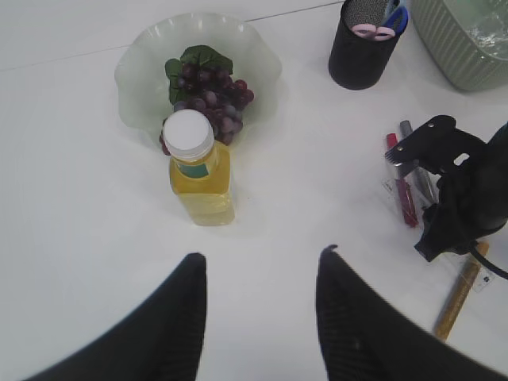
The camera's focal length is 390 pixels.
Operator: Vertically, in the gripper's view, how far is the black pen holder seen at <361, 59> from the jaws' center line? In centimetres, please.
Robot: A correction of 3.3 cm up.
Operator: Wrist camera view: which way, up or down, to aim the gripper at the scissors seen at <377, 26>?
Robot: Move up in the image.
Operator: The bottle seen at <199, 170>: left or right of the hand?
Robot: Going by the photo, left.
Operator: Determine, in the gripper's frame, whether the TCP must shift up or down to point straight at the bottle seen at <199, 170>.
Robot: Move down.
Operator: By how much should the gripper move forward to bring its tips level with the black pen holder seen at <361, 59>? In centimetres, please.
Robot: The black pen holder seen at <361, 59>: 42.5 cm.
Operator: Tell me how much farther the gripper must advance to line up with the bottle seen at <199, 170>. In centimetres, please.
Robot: Roughly 22.8 cm.
